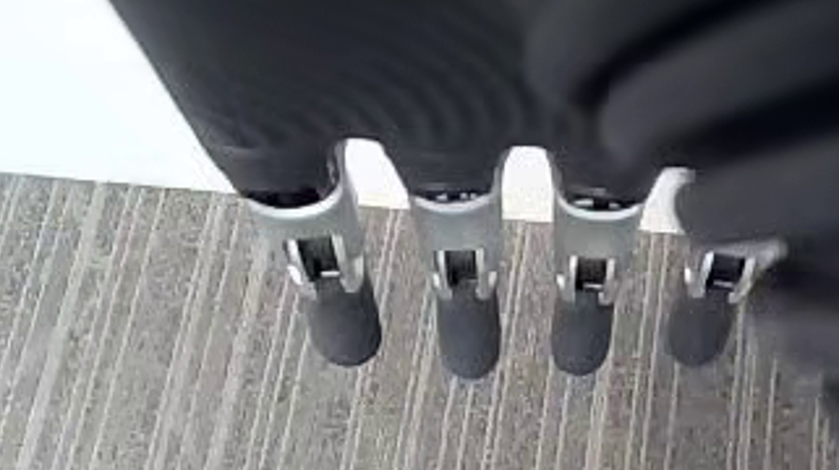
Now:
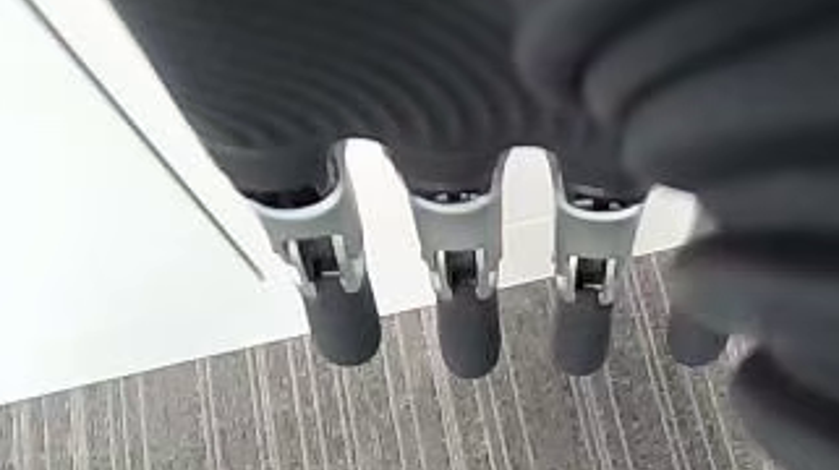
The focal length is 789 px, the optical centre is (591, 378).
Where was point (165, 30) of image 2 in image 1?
on the gripper
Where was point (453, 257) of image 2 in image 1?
on the gripper
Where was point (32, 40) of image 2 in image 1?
out of view
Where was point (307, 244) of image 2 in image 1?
on the gripper
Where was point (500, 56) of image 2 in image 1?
on the gripper
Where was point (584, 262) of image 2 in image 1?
on the gripper
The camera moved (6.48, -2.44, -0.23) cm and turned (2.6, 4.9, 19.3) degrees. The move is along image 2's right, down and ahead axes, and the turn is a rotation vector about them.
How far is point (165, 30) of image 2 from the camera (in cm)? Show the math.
In image 1: it moves with the camera, so can't triangulate
Estimated depth ≈ 7.4 cm
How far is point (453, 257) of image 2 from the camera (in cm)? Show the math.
In image 1: it moves with the camera, so can't triangulate
Estimated depth ≈ 15.5 cm
